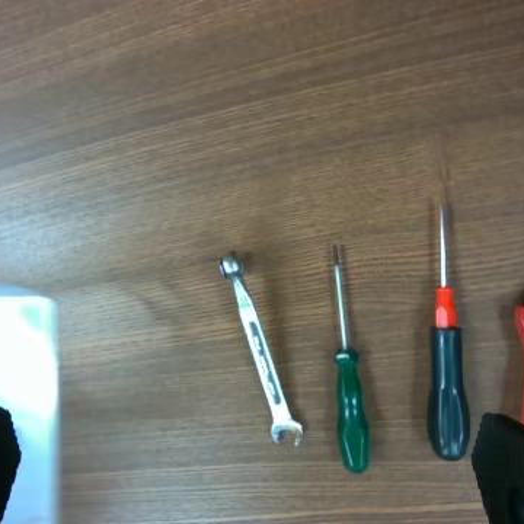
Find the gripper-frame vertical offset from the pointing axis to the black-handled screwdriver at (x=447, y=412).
4.6 inches down

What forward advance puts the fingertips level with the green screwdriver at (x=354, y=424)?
5.6 inches

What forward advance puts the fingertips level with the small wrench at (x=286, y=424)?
6.2 inches

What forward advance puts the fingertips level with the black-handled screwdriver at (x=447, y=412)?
5.3 inches

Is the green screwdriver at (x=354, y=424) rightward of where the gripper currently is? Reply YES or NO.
YES

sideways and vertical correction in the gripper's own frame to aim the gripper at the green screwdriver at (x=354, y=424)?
2.5 inches right, then 5.2 inches down

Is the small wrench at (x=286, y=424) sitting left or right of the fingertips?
Right

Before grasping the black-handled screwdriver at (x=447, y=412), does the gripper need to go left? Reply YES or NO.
NO

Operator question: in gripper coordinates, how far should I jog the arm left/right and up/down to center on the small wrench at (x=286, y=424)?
1.0 inches right, then 5.8 inches down

